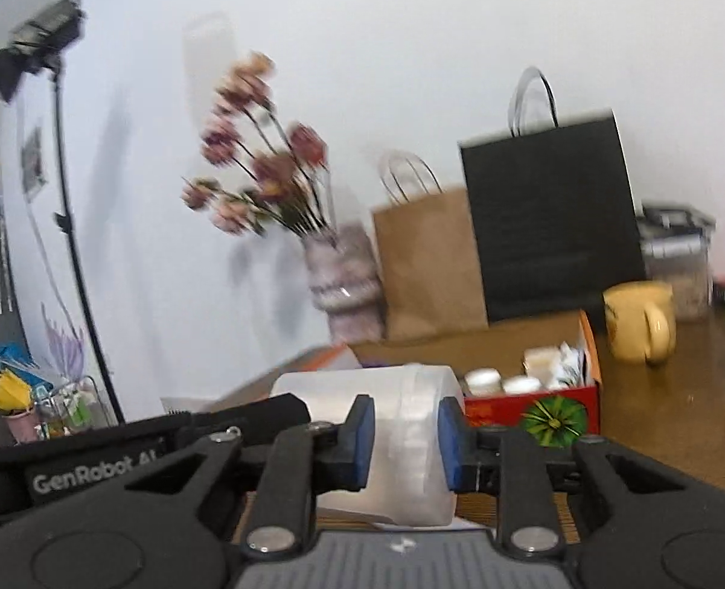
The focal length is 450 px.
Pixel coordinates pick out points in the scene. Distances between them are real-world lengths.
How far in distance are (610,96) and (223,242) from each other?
0.942m

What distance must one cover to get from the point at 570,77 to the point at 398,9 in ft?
1.197

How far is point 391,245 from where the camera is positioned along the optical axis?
833mm

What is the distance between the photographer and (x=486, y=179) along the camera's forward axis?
658 mm

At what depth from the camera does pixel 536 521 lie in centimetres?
5.8

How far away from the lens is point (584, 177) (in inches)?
22.69

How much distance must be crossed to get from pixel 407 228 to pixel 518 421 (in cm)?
51.9

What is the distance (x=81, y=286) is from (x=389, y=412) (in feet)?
3.454

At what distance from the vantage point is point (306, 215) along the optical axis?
0.841 meters

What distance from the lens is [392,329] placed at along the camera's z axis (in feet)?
2.789

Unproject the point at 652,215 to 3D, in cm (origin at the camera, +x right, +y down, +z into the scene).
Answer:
(42.0, -11.9, 55.1)

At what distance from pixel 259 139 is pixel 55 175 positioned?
130.9 centimetres

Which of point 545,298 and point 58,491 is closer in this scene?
point 58,491

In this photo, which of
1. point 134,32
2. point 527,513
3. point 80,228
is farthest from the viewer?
point 80,228

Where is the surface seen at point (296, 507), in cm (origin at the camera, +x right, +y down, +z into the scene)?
(-1.1, 3.3, 6.5)

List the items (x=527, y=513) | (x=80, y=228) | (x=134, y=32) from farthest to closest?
(x=80, y=228), (x=134, y=32), (x=527, y=513)

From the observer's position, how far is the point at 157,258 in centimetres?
128.4

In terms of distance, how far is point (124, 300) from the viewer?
1.442 meters

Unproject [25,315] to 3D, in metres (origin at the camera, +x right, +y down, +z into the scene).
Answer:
(-2.041, 0.113, 2.143)

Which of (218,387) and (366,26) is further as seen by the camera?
(218,387)

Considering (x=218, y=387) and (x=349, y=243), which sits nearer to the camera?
(x=349, y=243)

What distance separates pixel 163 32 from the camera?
3.601 ft

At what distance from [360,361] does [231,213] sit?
37.0 centimetres
